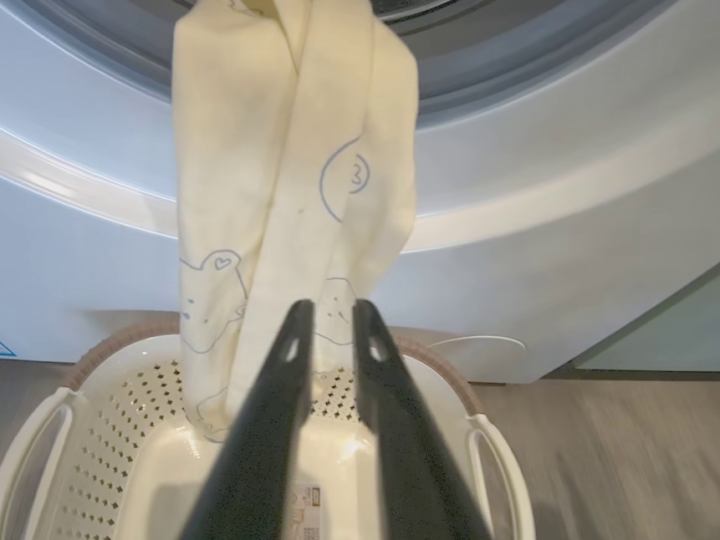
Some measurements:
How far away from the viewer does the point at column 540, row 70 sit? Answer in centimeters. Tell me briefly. The point at column 540, row 70 sits about 17.4 cm away.
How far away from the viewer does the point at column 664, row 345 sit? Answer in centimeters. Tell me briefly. The point at column 664, row 345 sits about 38.7 cm away.
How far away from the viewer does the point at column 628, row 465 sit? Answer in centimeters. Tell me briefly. The point at column 628, row 465 sits about 46.9 cm away.
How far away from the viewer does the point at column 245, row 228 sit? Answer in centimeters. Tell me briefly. The point at column 245, row 228 sits about 19.6 cm away.
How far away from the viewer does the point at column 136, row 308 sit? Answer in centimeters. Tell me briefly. The point at column 136, row 308 sits about 28.7 cm away.
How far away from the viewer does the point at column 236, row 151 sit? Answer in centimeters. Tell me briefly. The point at column 236, row 151 sits about 17.2 cm away.
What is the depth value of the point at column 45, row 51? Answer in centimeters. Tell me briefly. 15.2 cm or so.
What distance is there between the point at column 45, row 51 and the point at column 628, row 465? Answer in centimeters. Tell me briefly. Approximately 61.6 cm.
